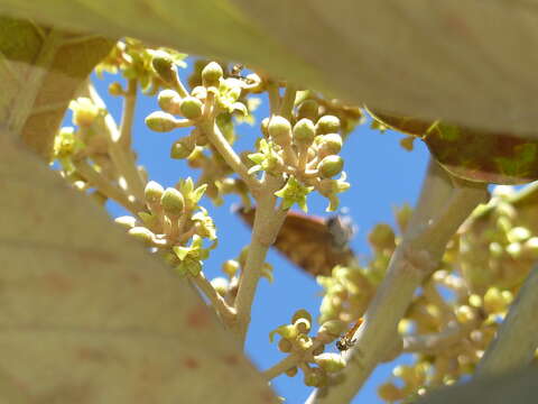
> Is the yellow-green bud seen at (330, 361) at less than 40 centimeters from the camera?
Yes
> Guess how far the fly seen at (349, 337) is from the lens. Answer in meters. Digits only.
0.252
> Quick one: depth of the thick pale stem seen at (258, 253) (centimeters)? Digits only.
23.4
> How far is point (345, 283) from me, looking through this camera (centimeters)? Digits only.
31.9
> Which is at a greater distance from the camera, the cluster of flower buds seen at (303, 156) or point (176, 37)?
cluster of flower buds seen at (303, 156)
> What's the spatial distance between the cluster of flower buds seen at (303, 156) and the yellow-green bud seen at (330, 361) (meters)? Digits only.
0.035
